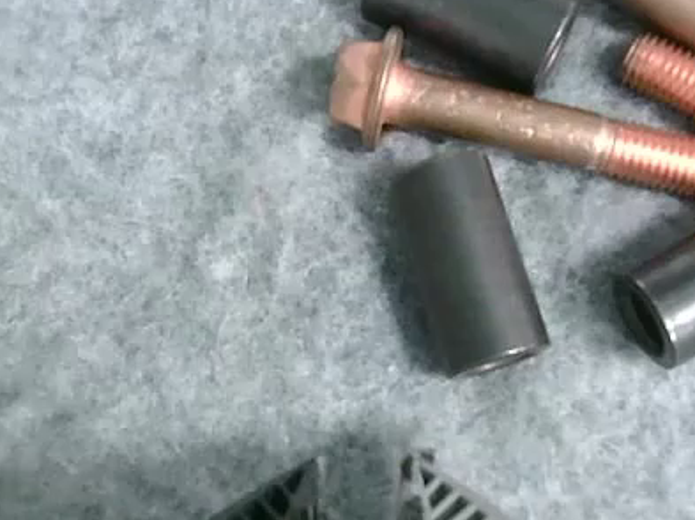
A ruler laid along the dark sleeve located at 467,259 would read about 1.4 inches.
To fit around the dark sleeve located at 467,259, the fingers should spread 0.7 inches.
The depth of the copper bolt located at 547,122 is 5.1 inches.
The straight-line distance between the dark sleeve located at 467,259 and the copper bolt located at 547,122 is 1.0 inches.
